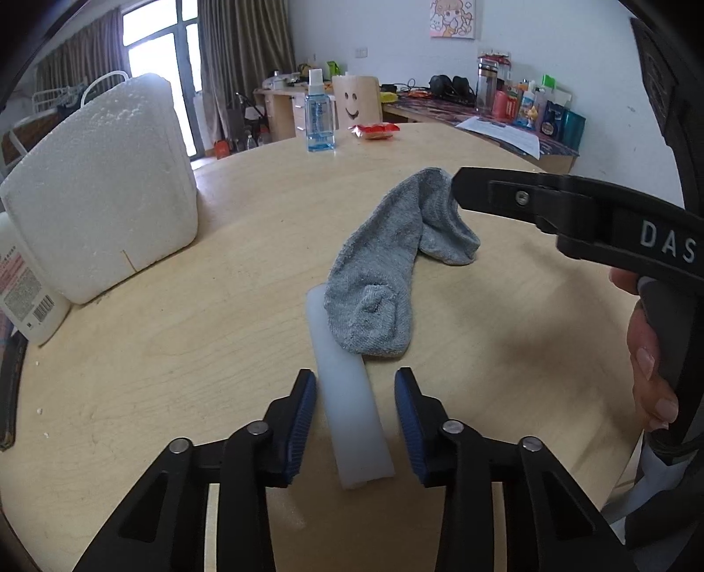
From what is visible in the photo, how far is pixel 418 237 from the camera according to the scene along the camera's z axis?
176mm

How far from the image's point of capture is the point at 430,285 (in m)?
0.170

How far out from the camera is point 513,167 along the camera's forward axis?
1.104 feet

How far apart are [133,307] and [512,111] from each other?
3.927 ft

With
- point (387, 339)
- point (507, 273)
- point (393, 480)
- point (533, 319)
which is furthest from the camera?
point (507, 273)

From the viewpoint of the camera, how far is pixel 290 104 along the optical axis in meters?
1.830

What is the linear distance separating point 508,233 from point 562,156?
65.3 centimetres

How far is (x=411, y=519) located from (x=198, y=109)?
3840mm

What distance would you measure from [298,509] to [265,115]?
302.1 centimetres

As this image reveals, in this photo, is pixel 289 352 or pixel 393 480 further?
pixel 289 352

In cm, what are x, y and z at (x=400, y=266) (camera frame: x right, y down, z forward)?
(2.9, -2.4, 16.1)

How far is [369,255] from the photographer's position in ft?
0.513

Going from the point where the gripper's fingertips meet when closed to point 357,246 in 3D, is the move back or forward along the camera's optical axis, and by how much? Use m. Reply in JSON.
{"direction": "forward", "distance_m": 0.022}

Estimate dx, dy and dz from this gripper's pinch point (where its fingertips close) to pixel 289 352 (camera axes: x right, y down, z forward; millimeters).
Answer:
(-34, -11, 10)

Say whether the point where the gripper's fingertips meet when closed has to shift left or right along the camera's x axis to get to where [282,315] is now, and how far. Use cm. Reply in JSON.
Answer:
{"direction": "left", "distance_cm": 4.2}

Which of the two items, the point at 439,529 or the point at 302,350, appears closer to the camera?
the point at 439,529

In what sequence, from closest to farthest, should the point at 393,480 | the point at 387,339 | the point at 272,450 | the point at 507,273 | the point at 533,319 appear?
the point at 272,450 < the point at 393,480 < the point at 387,339 < the point at 533,319 < the point at 507,273

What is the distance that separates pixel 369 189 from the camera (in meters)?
0.258

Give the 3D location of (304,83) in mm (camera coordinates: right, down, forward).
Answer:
(-425, -1948, 1745)

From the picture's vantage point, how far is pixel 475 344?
14.0 centimetres

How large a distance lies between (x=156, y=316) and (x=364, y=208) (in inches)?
7.66

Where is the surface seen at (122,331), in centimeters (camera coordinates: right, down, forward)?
(-17.6, 1.9, 15.0)

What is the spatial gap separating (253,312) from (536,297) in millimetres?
193

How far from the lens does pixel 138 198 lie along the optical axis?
150mm

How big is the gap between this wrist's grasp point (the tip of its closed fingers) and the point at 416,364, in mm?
33

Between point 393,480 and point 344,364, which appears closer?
point 393,480

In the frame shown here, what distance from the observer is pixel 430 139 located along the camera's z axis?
1.307 feet
